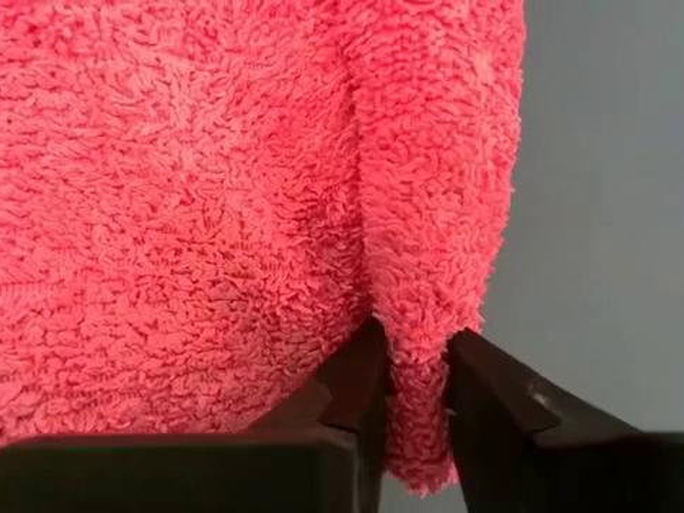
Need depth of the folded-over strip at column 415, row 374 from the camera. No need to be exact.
94 millimetres

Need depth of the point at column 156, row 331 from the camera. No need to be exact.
101 millimetres

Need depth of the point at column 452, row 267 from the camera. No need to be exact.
96 millimetres

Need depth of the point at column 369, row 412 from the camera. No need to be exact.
67 millimetres

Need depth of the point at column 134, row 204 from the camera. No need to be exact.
98 millimetres

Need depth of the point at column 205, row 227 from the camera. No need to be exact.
100 millimetres

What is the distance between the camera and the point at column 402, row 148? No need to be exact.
96 millimetres

